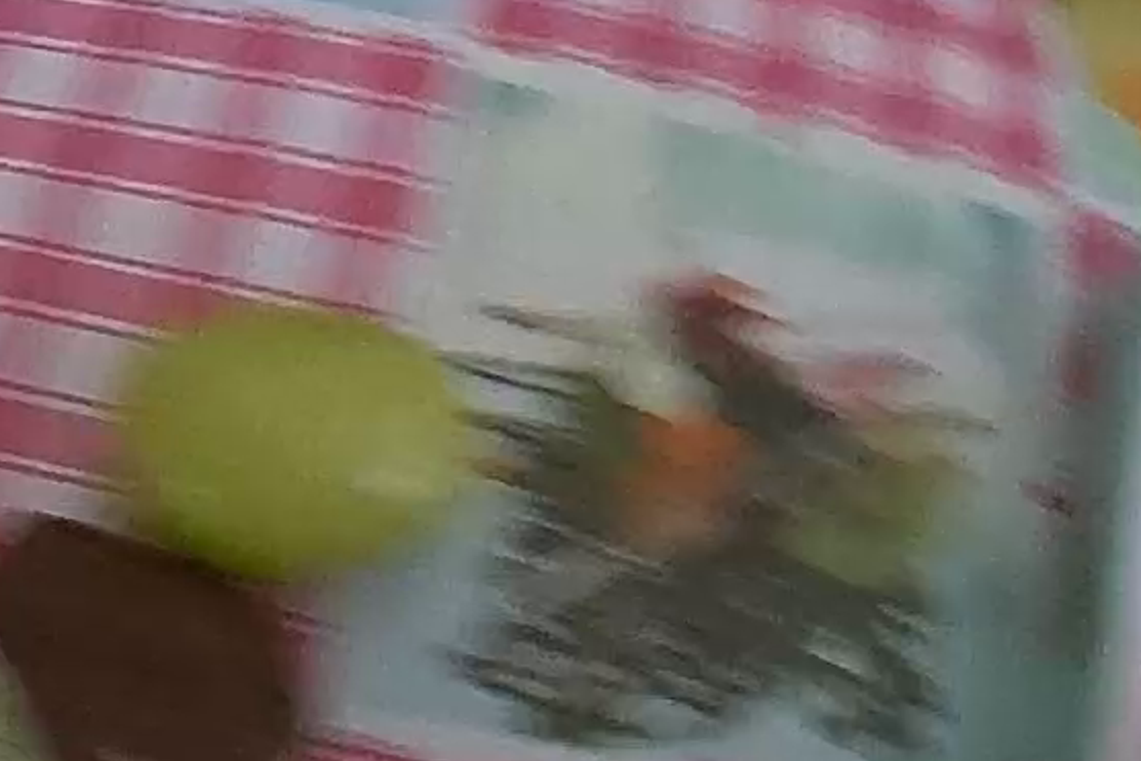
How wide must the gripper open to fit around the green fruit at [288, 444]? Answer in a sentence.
The breadth of the green fruit at [288, 444] is about 47 millimeters.
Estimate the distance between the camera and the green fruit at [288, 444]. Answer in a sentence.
The depth of the green fruit at [288, 444] is 166 millimeters.
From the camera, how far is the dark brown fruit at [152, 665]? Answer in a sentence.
The range from the camera to the dark brown fruit at [152, 665] is 156 millimeters.
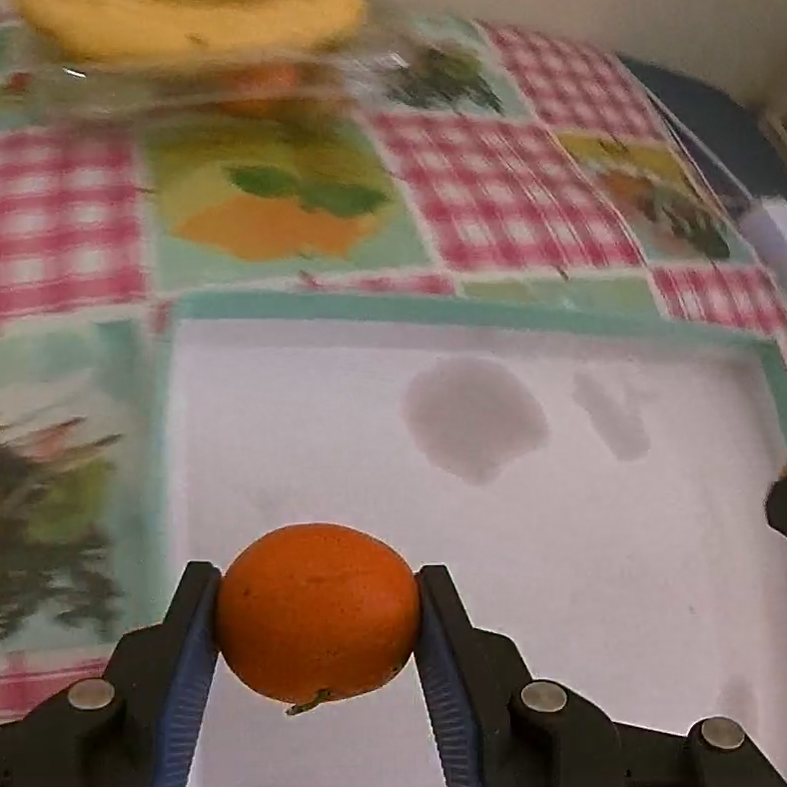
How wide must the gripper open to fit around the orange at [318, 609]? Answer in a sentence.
The breadth of the orange at [318, 609] is about 36 millimeters.
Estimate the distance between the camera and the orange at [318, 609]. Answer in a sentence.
The depth of the orange at [318, 609] is 96 millimeters.
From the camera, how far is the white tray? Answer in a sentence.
The range from the camera to the white tray is 218 millimeters.
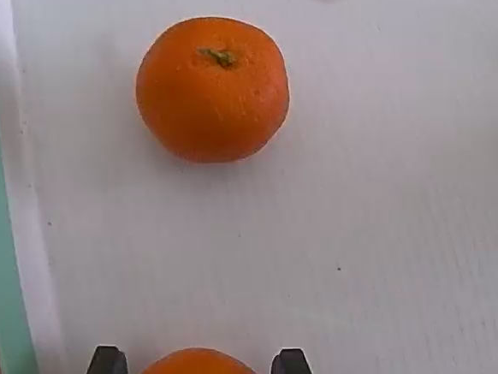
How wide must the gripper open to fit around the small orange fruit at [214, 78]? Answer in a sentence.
The breadth of the small orange fruit at [214, 78] is about 37 millimeters.
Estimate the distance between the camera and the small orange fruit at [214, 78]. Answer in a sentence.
The depth of the small orange fruit at [214, 78] is 119 millimeters.
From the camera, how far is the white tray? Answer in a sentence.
The range from the camera to the white tray is 146 millimeters.
